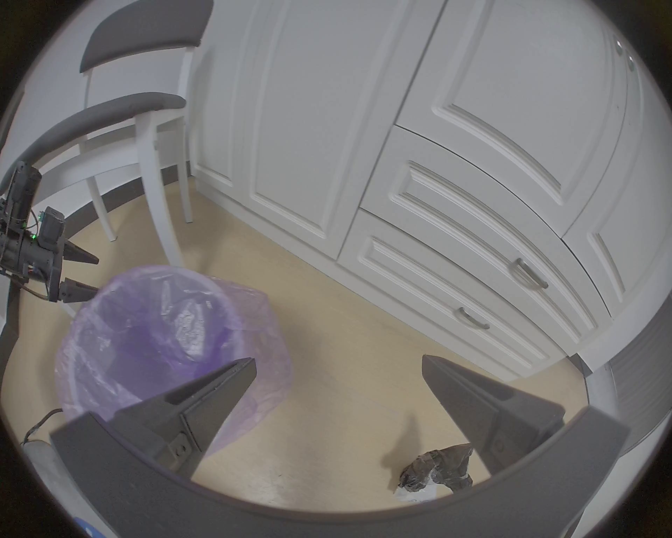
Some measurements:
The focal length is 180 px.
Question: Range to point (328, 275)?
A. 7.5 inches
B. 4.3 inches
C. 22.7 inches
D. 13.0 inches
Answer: C.

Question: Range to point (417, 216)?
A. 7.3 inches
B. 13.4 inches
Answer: B.

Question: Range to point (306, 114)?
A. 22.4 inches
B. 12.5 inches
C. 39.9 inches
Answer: B.

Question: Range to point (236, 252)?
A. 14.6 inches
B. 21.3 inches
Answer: B.

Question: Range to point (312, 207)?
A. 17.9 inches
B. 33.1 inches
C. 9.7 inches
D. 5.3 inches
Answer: A.

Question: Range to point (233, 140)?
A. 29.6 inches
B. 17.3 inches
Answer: B.

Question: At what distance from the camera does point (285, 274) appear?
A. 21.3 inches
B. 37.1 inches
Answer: A.

